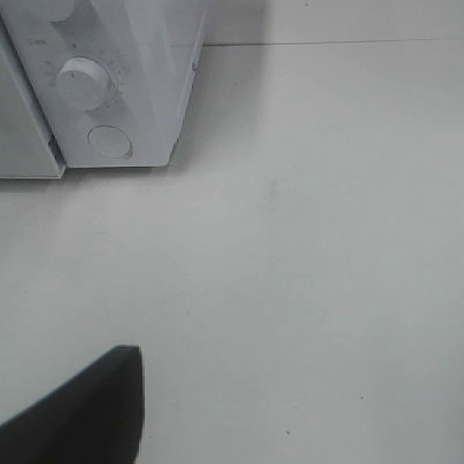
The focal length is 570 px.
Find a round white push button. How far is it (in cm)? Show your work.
Location: (110, 141)
Endpoints: (90, 141), (130, 141)
Apparent size = 130 − 90 = 40 px
Physical size ≈ 3.5 cm
Depth = focal length × physical size ÷ apparent size = 570 × 3.5 ÷ 40 = 49.9 cm
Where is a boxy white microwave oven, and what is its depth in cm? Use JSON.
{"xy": [72, 77], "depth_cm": 44.2}
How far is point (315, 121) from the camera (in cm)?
58.7
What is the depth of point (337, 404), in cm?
37.6
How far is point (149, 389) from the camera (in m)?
0.389
